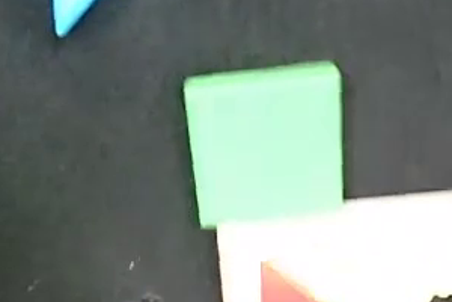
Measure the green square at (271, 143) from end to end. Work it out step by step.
Real size ≈ 3.8 cm
Edge pixels: (190, 153), (342, 135)
Size in pixels = √((342 − 190)² + (153 − 135)²) = 153 px
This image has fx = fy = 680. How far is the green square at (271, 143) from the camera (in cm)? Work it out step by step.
Distance = focal length × real size / size in pixels = 680 × 3.8 / 153 = 16.9 cm
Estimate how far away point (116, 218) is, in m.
0.19
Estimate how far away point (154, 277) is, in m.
0.19
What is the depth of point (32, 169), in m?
0.18
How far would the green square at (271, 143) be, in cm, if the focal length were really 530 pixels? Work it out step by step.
Distance = focal length × real size / size in pixels = 530 × 3.8 / 153 = 13.2 cm
